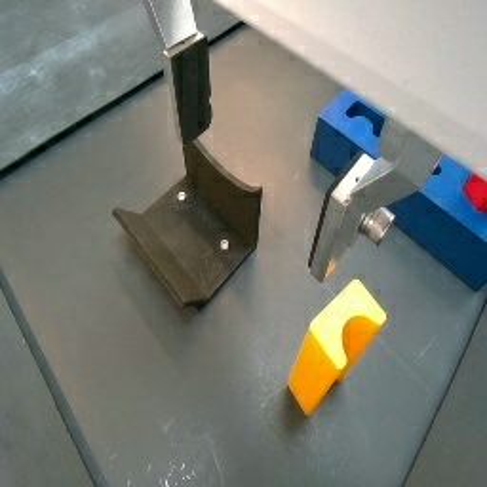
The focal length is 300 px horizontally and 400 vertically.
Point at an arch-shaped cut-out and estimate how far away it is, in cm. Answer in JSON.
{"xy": [339, 335], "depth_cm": 19.4}
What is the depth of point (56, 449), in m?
0.24
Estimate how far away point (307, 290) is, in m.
0.32
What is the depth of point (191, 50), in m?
0.15
